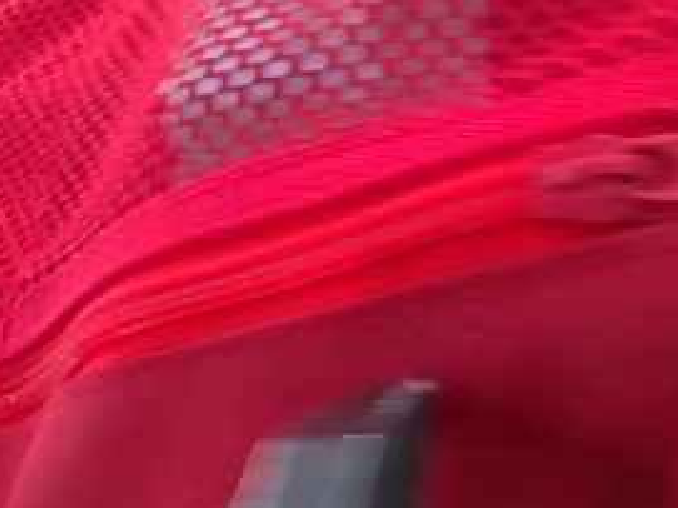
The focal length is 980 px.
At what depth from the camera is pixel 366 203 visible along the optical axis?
0.363ft

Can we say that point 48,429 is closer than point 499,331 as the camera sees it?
No

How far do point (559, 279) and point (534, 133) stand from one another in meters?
0.017

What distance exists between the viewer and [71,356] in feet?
0.435

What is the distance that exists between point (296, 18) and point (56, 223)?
53 millimetres

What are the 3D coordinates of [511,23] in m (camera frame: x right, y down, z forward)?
(0.020, -0.027, 0.116)

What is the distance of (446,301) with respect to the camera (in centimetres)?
10.3

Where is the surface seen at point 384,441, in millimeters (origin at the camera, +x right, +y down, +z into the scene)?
(4, 15, 81)

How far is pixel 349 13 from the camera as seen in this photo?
124 millimetres

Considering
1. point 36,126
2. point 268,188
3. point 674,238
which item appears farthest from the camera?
point 36,126

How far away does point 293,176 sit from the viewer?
0.119 m

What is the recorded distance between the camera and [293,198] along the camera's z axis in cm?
11.6

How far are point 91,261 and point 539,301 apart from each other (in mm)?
67

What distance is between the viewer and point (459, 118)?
11.2cm

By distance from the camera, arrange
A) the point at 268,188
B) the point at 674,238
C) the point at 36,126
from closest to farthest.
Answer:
the point at 674,238, the point at 268,188, the point at 36,126

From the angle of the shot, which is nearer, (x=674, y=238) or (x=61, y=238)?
(x=674, y=238)

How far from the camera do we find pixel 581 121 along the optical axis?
0.101 m

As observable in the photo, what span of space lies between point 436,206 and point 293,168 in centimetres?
2.1

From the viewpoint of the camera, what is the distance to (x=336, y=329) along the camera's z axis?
0.110m

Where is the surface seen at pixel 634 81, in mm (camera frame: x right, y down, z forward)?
(32, -19, 104)

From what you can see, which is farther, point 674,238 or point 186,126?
point 186,126
